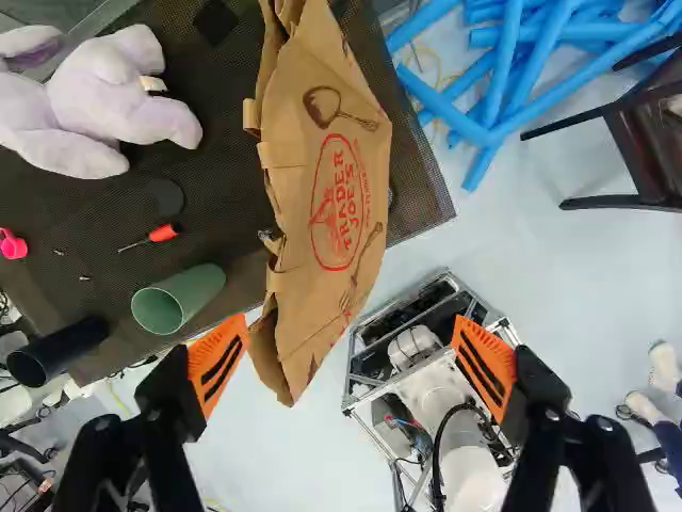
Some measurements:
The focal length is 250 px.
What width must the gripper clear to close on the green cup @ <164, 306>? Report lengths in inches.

Approx. 3.3 in.

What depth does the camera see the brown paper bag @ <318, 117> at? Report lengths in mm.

Approx. 271 mm.

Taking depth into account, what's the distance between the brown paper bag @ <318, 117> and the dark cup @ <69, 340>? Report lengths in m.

Approx. 0.719 m.

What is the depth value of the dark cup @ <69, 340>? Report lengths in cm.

Approx. 53.9 cm.

